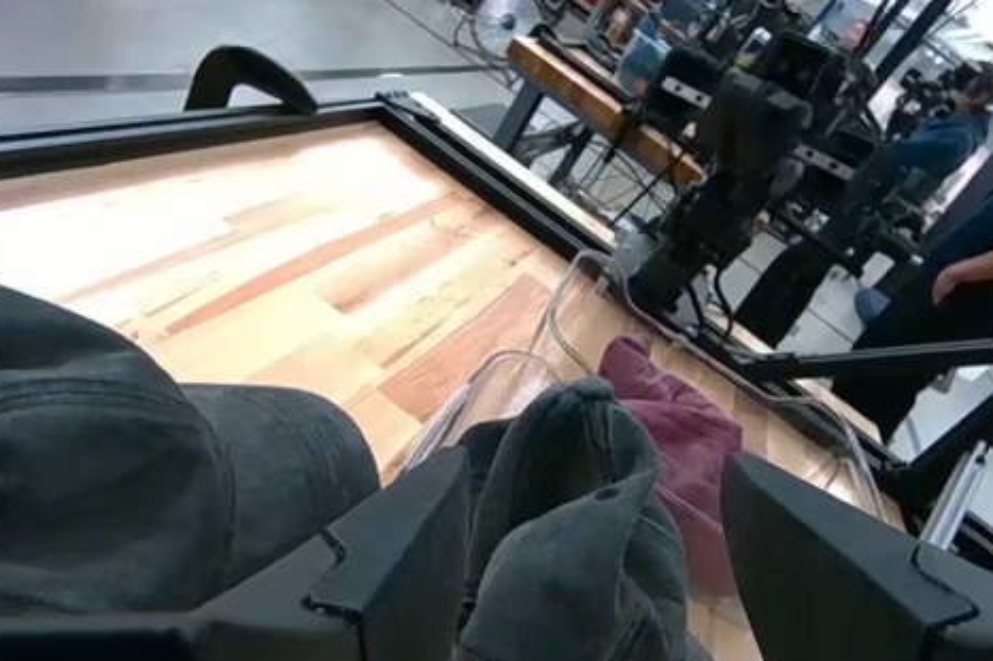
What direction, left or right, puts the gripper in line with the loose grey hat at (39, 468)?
Left.
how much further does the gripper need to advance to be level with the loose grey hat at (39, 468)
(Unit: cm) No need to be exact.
11 cm.
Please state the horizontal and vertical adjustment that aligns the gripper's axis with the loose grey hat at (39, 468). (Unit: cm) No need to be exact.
19 cm to the left; 6 cm down.
